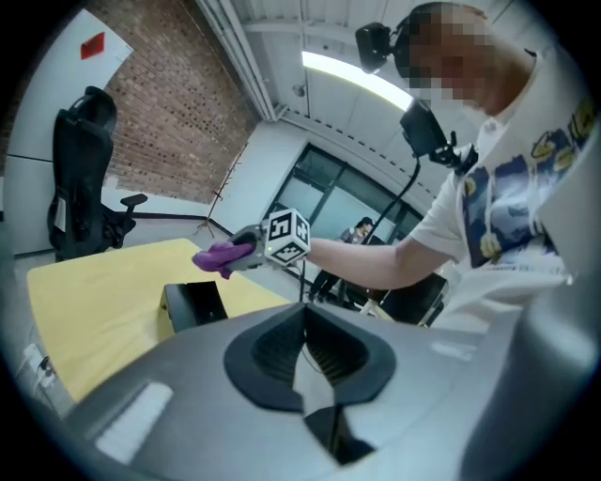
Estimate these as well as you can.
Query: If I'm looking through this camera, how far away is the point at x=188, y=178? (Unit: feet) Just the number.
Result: 5.8
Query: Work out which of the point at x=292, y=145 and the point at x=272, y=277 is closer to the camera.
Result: point at x=272, y=277
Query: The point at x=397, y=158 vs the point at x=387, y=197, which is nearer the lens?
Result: point at x=397, y=158
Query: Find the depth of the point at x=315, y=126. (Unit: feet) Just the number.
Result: 7.5
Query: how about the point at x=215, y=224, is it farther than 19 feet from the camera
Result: nope
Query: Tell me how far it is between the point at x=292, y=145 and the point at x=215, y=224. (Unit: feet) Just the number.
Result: 7.2
